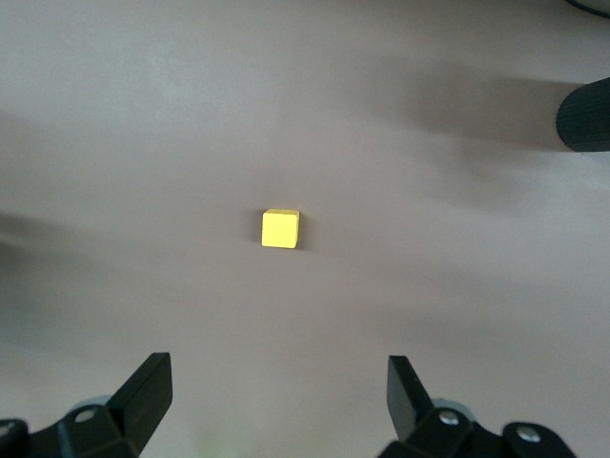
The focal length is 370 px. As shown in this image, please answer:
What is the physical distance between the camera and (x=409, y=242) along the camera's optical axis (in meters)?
0.584

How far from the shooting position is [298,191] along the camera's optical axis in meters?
0.578

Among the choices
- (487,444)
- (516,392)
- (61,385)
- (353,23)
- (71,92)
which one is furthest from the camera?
(61,385)

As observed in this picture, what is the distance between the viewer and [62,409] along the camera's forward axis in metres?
0.675

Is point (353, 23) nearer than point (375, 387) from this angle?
Yes

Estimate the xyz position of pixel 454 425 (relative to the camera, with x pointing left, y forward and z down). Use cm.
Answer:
(-4.1, 10.2, 5.4)

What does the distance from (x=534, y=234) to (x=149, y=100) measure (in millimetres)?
631

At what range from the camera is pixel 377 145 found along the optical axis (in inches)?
21.99

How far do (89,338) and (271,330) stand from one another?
32.5 centimetres

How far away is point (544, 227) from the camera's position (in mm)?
569

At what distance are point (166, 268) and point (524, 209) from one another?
1.903ft

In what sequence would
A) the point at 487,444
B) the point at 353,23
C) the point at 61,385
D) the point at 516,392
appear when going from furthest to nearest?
the point at 61,385
the point at 516,392
the point at 353,23
the point at 487,444

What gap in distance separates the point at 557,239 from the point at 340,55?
437 mm

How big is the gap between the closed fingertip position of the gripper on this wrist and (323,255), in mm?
434

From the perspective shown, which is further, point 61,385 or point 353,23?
point 61,385

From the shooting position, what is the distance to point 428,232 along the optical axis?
58.0cm

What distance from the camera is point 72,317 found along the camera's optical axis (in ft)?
2.093

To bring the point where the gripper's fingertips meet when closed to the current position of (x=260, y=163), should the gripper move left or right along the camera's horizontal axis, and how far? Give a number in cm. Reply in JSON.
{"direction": "left", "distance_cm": 6.2}

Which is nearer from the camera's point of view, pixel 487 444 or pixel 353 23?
pixel 487 444

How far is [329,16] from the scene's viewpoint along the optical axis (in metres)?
0.527

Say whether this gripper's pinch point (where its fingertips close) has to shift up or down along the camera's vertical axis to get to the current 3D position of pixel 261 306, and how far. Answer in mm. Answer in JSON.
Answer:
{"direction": "down", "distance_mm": 68}

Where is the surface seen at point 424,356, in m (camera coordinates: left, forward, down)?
(-0.198, 0.620, 0.212)

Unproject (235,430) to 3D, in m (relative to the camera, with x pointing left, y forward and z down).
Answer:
(0.130, 0.666, 0.364)

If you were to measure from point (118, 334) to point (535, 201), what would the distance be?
72.0 cm

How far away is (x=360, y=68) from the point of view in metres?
0.538

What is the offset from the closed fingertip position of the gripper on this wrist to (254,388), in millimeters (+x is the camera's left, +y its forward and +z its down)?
(83, 483, 219)

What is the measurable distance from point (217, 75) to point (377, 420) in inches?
24.81
